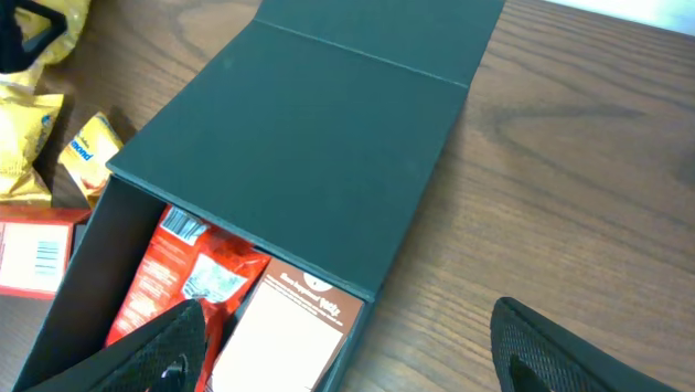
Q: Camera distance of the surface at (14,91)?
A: 13.3 in
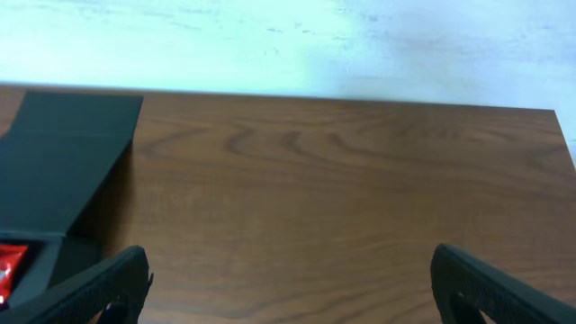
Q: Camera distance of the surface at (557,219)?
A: 17.1 in
